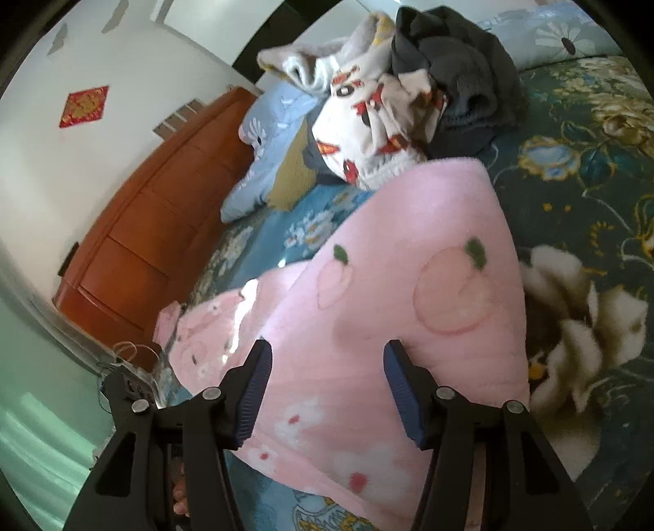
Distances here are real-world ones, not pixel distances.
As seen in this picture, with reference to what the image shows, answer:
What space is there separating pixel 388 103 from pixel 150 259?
1088mm

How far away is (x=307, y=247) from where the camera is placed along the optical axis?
0.42 m

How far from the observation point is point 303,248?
1.411 feet

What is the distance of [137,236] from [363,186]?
105.4 centimetres

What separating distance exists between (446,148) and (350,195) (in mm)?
199

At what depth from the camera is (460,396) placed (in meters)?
0.07

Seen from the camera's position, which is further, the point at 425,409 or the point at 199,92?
the point at 199,92

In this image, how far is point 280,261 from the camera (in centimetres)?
47.6

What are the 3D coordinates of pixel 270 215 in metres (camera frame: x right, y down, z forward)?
(-0.163, -0.193, 0.713)

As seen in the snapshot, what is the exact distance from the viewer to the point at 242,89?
130.9cm

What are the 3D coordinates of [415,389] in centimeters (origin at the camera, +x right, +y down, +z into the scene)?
(3.2, 3.8, 7.9)

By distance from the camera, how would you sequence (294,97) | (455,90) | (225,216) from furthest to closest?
(225,216), (294,97), (455,90)

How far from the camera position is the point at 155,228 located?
0.92m

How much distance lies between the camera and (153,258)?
2.981 ft

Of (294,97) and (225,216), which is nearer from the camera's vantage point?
(294,97)

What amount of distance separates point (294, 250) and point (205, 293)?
1.669 feet

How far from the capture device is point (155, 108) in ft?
3.32
